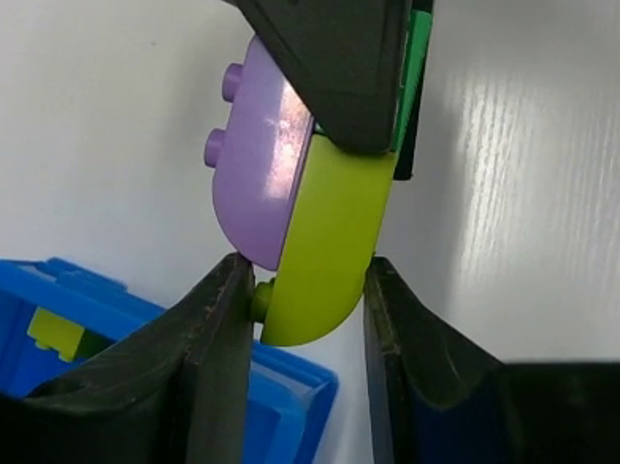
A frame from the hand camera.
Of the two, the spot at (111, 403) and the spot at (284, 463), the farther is the spot at (284, 463).
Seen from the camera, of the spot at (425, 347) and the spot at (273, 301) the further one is the spot at (273, 301).
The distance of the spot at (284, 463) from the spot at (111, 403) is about 19.4 cm.
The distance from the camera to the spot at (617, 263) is 29.6 cm.
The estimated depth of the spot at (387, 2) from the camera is 11.8 cm.
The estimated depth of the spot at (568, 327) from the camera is 30.0 cm.
